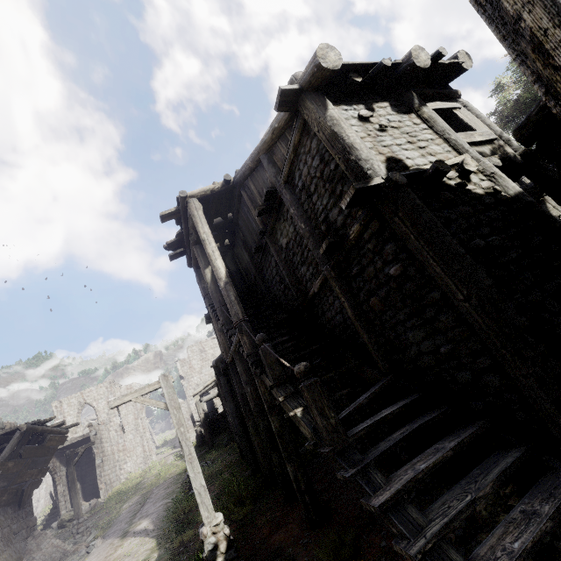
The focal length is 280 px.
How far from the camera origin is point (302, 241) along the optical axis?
7.89 metres

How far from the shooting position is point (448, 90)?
7570 mm

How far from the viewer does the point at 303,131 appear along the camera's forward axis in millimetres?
6449

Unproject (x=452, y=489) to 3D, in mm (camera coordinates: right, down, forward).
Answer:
(2209, 2681, 3598)

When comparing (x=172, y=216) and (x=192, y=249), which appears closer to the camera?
(x=172, y=216)

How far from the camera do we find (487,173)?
5.57m

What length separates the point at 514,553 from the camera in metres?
2.72

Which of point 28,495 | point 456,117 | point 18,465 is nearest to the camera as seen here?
point 456,117

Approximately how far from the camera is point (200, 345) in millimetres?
37875

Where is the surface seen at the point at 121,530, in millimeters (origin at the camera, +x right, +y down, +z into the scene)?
(-7839, 12330, 13820)

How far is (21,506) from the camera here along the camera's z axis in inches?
520

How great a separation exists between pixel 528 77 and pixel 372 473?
14.8ft

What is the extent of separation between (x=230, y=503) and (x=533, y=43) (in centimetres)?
1348

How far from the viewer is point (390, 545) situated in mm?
4707

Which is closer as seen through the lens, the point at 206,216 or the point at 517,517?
the point at 517,517

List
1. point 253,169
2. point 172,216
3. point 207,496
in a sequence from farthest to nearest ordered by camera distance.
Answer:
point 172,216 > point 253,169 > point 207,496

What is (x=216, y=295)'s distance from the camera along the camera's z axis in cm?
1106

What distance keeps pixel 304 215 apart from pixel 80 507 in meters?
20.4

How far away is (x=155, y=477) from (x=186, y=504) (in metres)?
14.0

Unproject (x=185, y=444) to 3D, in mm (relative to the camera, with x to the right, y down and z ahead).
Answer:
(-2360, 4079, 6961)

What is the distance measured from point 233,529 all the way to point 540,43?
11.8 m

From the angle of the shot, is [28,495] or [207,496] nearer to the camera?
[207,496]

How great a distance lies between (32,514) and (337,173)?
21.1 meters
